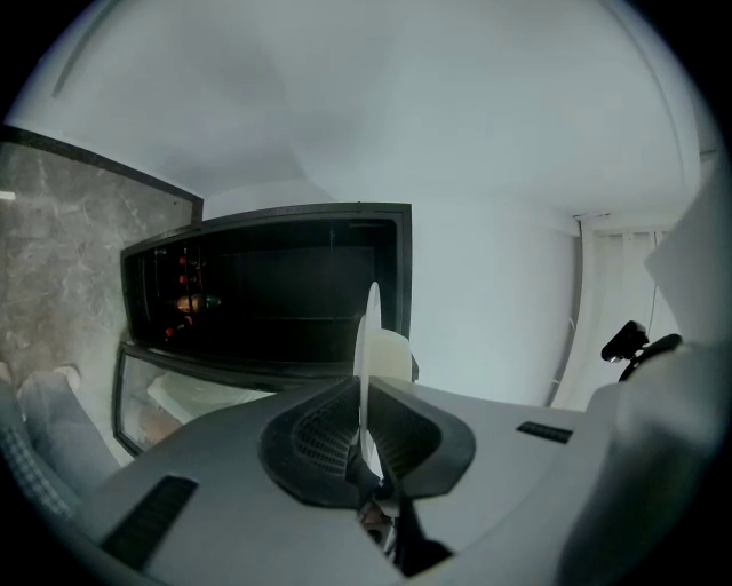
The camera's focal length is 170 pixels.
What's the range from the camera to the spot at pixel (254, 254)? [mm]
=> about 609 mm
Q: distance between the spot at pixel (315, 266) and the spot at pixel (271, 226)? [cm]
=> about 30.7 cm
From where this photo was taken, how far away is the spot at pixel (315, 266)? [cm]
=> about 63.7 cm
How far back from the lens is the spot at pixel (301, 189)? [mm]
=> about 692 mm
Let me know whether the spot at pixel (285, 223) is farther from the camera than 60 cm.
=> nope
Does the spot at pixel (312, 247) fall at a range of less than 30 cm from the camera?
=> nope
